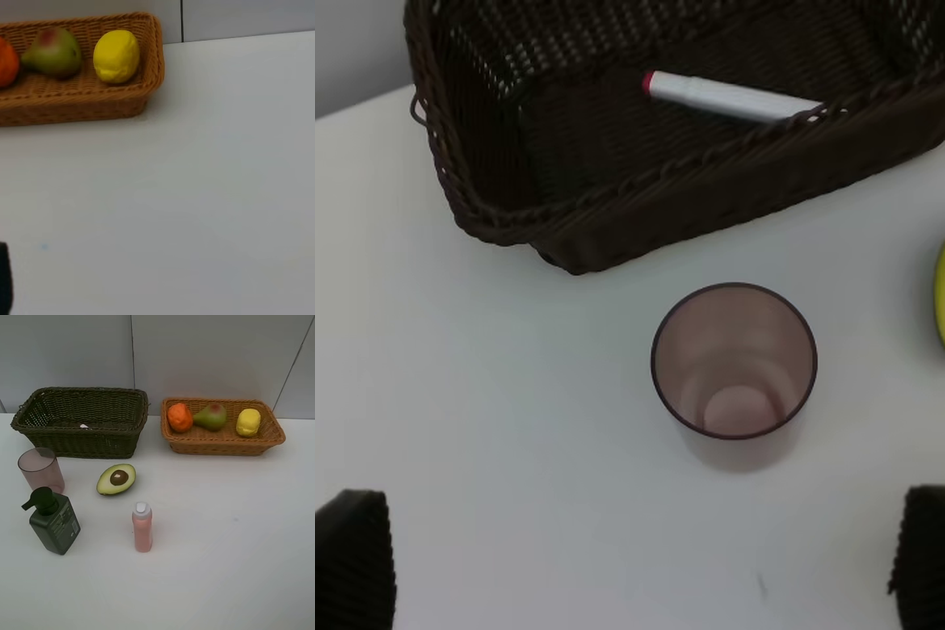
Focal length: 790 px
1. How far off is the white marker at column 731, row 96 from whoever took this picture? Answer in cm.
47.7 cm
2. Is the white marker at column 731, row 96 further left than the gripper is?
nope
